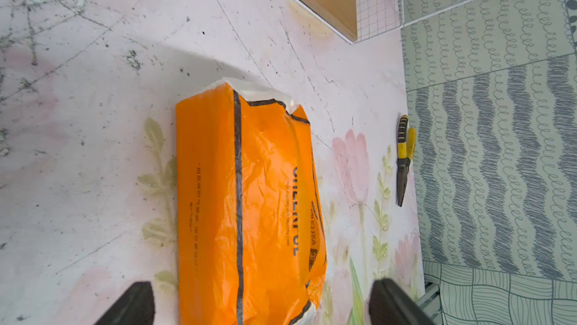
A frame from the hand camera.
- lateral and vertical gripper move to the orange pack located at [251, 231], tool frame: left by 0.007 metres, then down by 0.049 metres
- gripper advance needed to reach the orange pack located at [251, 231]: 0.075 metres
